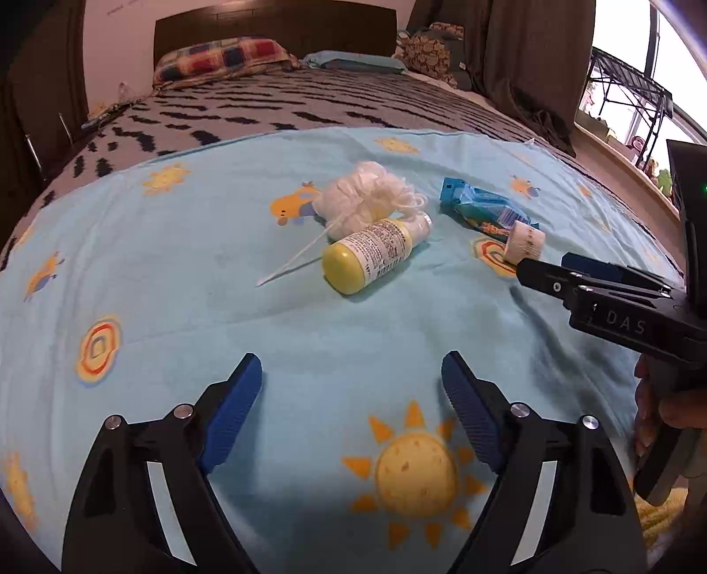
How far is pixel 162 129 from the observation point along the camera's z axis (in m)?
0.404

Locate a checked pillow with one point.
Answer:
(221, 58)

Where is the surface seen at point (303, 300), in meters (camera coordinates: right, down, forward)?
(-0.028, 0.009, 0.152)

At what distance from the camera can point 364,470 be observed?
0.315 ft

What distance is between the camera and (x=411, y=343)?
0.460ft

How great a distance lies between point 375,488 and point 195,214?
0.230 meters

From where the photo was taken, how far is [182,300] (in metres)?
0.141

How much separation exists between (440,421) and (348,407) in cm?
4.4

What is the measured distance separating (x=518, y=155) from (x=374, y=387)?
19.81 inches

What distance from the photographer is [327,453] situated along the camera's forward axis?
100 millimetres

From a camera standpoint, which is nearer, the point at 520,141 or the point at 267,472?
the point at 267,472

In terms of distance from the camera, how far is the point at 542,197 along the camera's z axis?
0.934ft

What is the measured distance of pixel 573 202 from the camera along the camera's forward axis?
308 millimetres

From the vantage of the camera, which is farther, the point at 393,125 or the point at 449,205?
the point at 393,125

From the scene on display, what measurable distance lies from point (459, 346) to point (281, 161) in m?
0.250

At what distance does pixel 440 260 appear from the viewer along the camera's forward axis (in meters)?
0.183

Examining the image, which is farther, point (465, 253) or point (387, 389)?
point (465, 253)

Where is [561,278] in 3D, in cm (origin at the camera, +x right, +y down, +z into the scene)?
(11.7, -0.3, 12.1)
